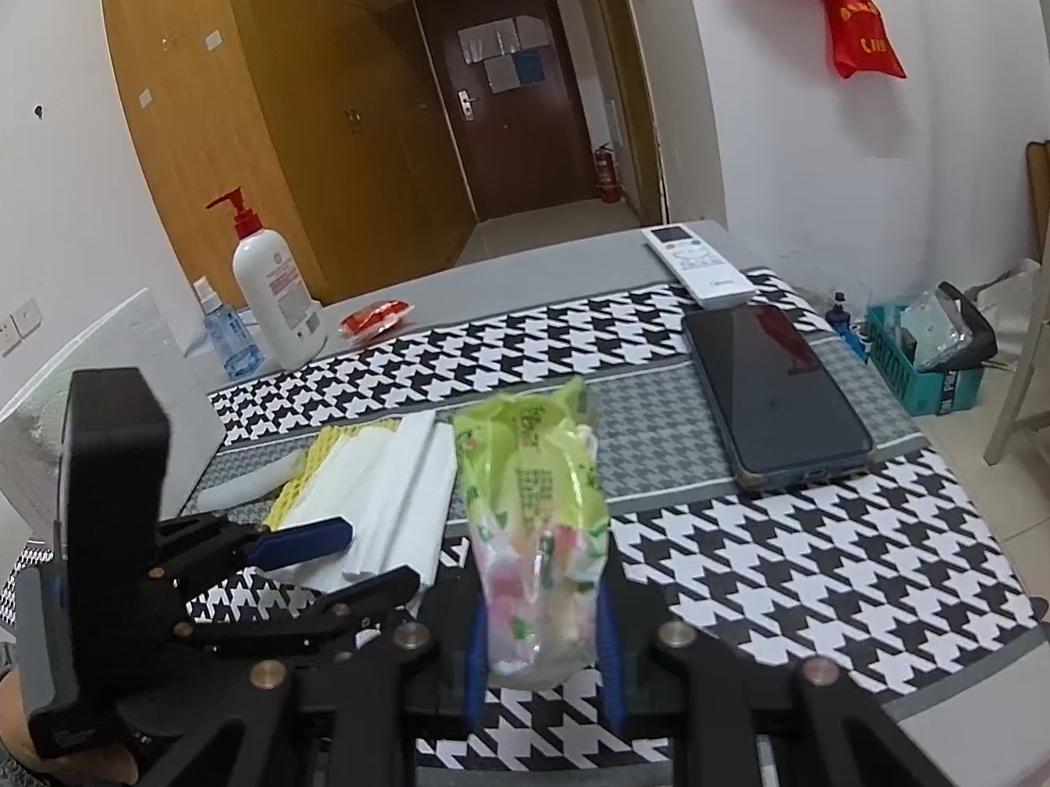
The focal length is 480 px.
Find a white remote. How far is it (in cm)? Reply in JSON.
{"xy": [699, 263], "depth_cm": 38.0}
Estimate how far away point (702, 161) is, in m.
1.264
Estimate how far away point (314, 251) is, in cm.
140.3
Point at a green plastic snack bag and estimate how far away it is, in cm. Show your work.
Position in the image: (538, 506)
Edges: (473, 550), (609, 525)
Span in the image = √((609 − 473)² + (550 − 525)²) = 138 px
Physical span ≈ 3.3 cm
Depth = focal length × physical span ÷ span in the image = 480 × 3.3 ÷ 138 = 11.5 cm
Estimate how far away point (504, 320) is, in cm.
41.6
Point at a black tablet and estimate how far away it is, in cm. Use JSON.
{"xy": [769, 389], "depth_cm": 24.9}
